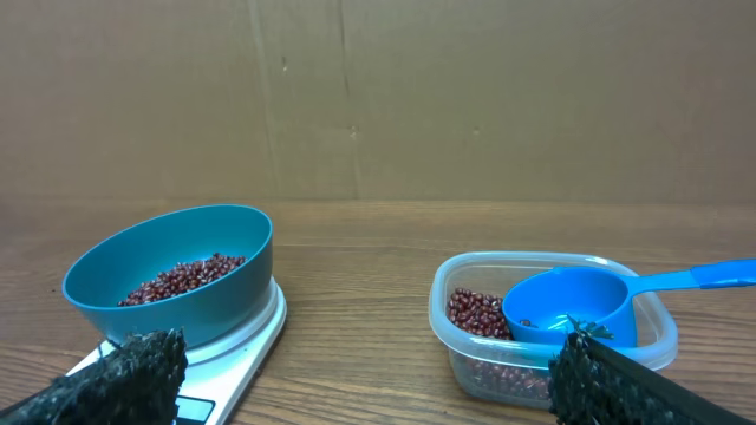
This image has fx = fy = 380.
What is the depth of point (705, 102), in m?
0.496
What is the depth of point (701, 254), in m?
0.434
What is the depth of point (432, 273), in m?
0.444
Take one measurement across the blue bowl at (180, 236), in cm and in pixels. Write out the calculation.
Actual size ~ 16.0 cm
Edge pixels: (66, 275), (269, 275)
Size in pixels = 269 - 66 = 203 px
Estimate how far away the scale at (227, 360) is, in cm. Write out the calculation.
Actual size ~ 4.7 cm
Edge pixels: (209, 341), (257, 373)
Size in pixels = sqrt((257 - 209)**2 + (373 - 341)**2) = 58 px
Depth = focal length * actual size / size in pixels = 380 * 4.7 / 58 = 30.8 cm
